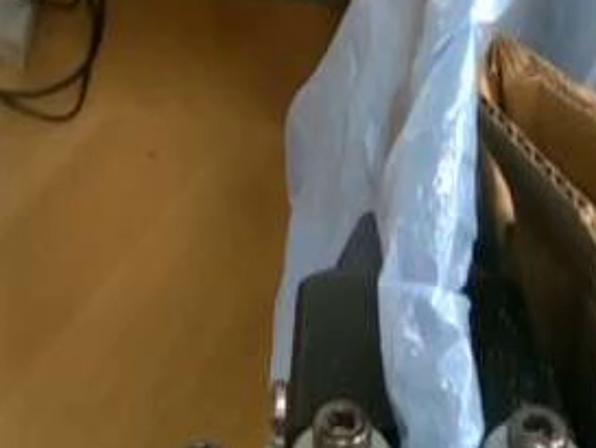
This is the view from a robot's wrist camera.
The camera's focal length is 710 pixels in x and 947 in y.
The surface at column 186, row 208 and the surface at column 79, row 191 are 6 inches apart.
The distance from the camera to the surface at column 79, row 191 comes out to 38 inches.
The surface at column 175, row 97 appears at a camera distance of 42 inches.
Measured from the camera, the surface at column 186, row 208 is 40 inches away.
